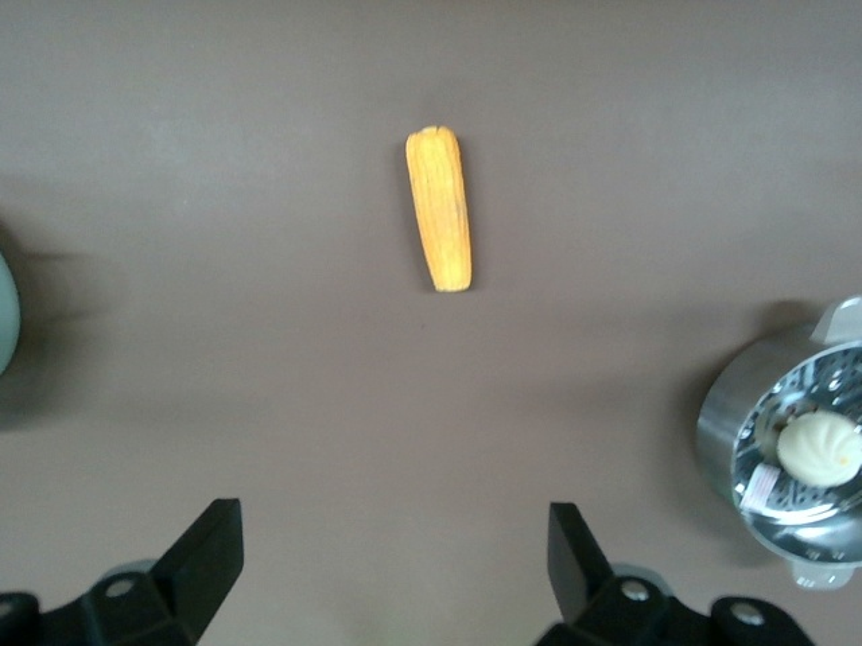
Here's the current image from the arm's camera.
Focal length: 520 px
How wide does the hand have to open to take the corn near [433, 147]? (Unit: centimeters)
4.7
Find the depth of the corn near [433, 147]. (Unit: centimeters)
47.3
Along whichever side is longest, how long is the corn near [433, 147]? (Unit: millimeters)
153
